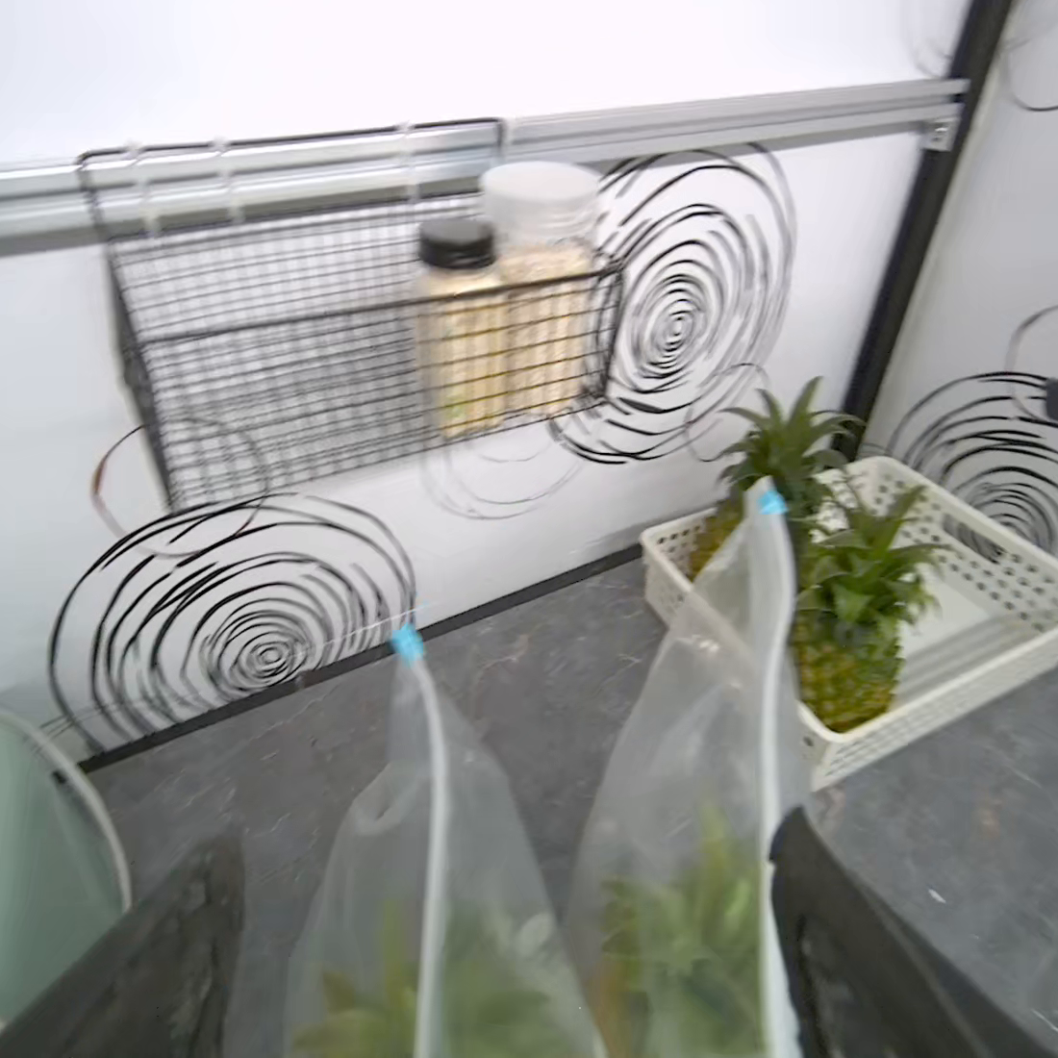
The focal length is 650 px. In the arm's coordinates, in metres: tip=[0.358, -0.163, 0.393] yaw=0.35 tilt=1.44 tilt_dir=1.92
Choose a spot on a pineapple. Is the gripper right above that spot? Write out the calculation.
Pineapple: at (864, 593)
Where the gripper would land: below the picture
Gap right in the picture ≈ 0.253 m
Gap up in the picture ≈ 0.289 m
Picture right, in the arm's axes = (cos(yaw), sin(yaw)) = (cos(0.35), sin(0.35)) = (0.939, 0.343)
Picture up, in the arm's axes = (-sin(yaw), cos(yaw)) = (-0.343, 0.939)
Move = gap right × picture right + gap up × picture up = 0.253 × (0.939, 0.343) + 0.289 × (-0.343, 0.939) = (0.138, 0.358) m
New position = tip + move = (0.358, -0.163) + (0.138, 0.358) = (0.496, 0.195) m
Length of the move = √(0.138² + 0.358²) = 0.384 m
Lined up (within 0.02 m)? 0.384 ≥ 0.02, so no
